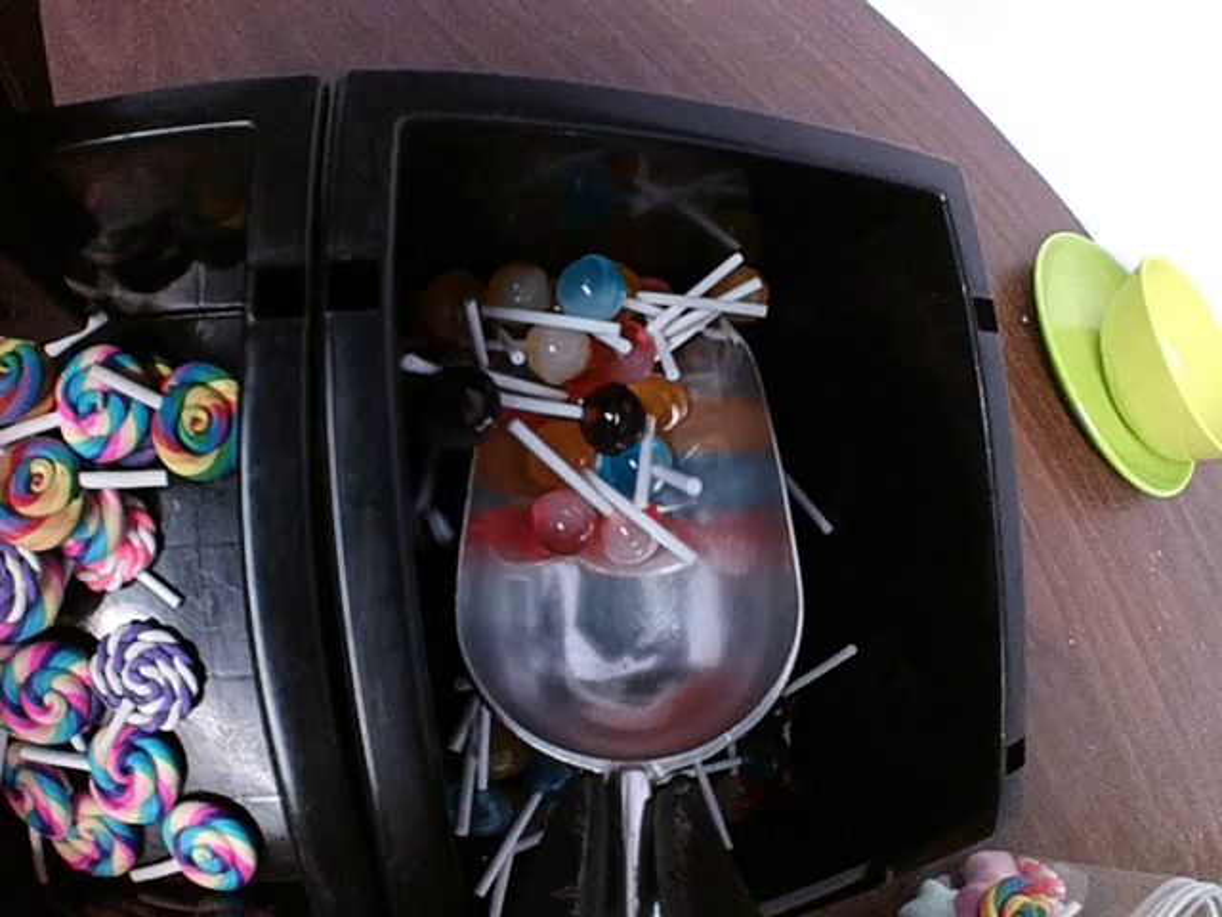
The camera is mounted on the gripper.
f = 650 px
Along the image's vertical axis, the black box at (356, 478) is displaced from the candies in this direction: down.
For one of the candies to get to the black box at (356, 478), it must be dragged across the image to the left.
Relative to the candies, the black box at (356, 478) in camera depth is closer.
